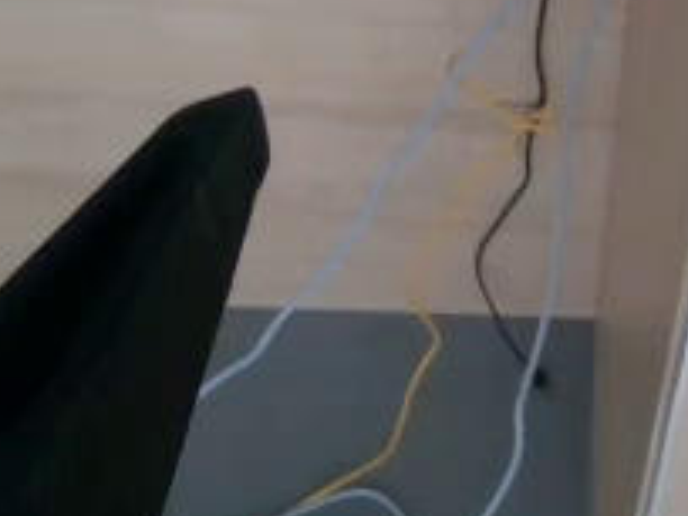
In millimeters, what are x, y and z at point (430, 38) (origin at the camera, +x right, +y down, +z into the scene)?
(80, -196, 1031)

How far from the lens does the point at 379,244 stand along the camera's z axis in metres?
1.27

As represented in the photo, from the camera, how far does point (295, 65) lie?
1.09 meters

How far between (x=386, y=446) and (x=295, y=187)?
0.969ft

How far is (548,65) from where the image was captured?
3.351 ft

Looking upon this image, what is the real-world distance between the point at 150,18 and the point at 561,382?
57.8cm

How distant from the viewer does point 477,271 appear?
1.27m

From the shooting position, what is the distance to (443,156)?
114.4cm

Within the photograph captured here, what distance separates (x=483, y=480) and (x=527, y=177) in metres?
0.33

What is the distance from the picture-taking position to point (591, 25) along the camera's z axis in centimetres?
97.4

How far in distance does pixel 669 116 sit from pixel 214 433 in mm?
853

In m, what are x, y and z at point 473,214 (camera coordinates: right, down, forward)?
(0.140, -0.042, 1.198)

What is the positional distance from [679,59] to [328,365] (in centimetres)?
84.7

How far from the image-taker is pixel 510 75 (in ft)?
3.43

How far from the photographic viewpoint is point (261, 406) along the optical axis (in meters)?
1.32

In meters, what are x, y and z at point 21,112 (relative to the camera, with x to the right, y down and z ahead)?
(-0.302, -0.143, 1.211)

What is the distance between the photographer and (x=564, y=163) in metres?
1.11
